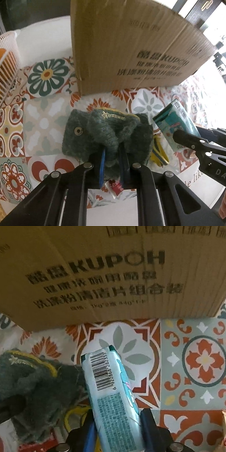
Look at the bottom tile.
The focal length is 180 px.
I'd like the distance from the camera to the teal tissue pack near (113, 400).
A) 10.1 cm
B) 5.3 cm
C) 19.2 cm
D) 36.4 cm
A) 10.1 cm
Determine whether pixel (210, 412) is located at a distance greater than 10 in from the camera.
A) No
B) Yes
A) No
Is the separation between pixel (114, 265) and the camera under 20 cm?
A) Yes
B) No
A) Yes
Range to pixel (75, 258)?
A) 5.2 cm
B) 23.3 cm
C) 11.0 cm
C) 11.0 cm
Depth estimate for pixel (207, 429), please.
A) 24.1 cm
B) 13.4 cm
B) 13.4 cm
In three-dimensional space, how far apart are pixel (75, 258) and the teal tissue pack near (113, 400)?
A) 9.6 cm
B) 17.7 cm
A) 9.6 cm
